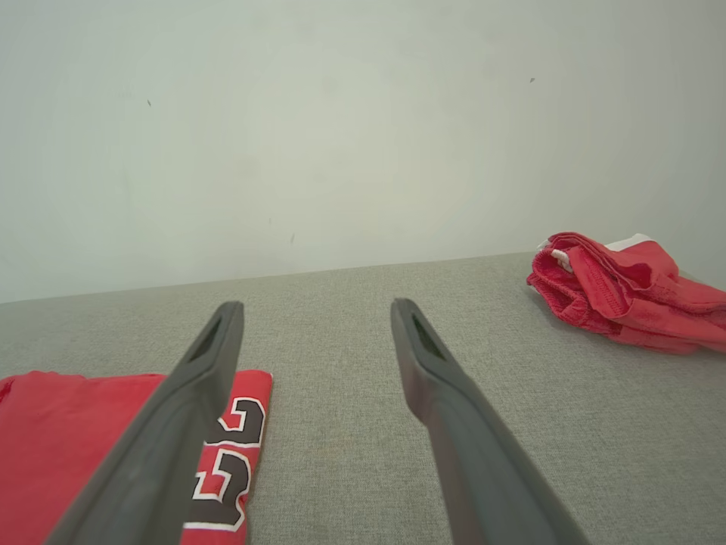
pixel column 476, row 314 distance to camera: 35.2 cm
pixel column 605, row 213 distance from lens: 64.2 cm
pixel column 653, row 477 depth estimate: 20.1 cm
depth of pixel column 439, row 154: 60.6 cm
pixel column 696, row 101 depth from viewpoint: 58.2 cm
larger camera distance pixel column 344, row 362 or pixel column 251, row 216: pixel column 251, row 216
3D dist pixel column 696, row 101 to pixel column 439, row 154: 38.0 cm
